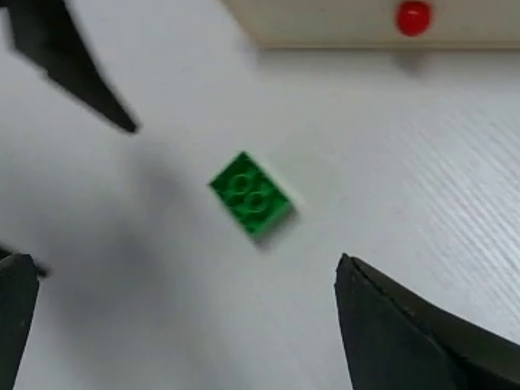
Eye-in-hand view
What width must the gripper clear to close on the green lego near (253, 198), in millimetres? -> Best guess: 31 millimetres.
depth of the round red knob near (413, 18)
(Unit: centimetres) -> Estimated at 29.8 centimetres.
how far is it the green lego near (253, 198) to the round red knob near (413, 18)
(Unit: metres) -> Roughly 0.132 metres.
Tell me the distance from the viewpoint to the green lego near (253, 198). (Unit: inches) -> It's about 13.4 inches away.
